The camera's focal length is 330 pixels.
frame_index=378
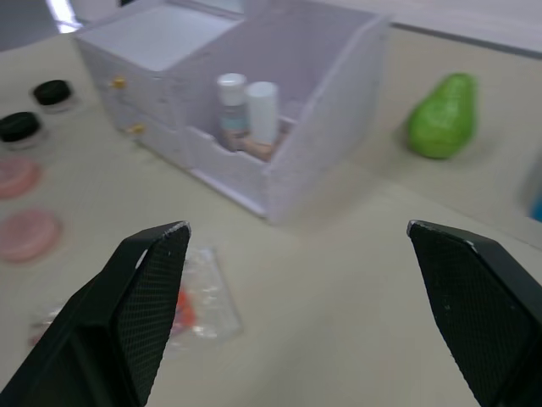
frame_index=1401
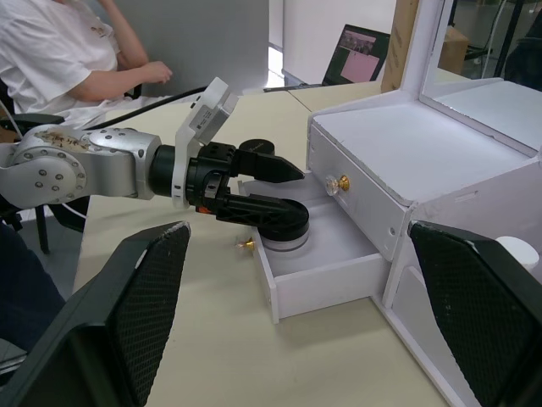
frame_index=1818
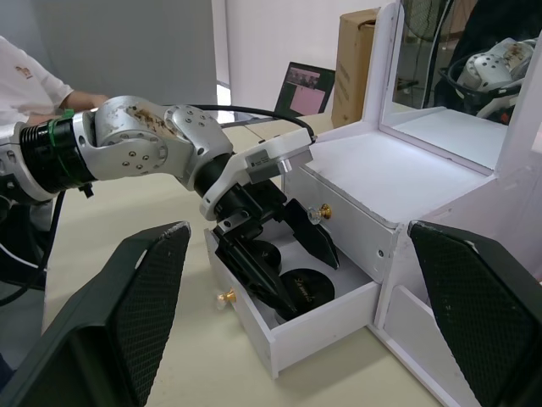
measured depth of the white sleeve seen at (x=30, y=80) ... 1058 millimeters
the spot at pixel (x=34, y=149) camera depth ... 262 millimeters
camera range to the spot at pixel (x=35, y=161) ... 264 millimeters
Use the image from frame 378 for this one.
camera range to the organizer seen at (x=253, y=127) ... 284 millimeters
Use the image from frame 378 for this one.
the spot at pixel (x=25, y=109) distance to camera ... 493 millimeters
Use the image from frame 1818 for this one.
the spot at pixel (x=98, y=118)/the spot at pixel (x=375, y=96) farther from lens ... The spot at pixel (x=375, y=96)
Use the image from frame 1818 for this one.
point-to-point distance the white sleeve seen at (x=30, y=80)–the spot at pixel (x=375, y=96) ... 1152 millimeters
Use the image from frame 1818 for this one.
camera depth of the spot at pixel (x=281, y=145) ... 255 millimeters
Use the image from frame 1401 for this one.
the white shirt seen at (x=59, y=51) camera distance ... 986 millimeters
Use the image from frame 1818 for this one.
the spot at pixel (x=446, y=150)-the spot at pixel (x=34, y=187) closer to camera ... The spot at pixel (x=34, y=187)
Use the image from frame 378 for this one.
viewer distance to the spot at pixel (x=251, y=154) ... 303 millimeters
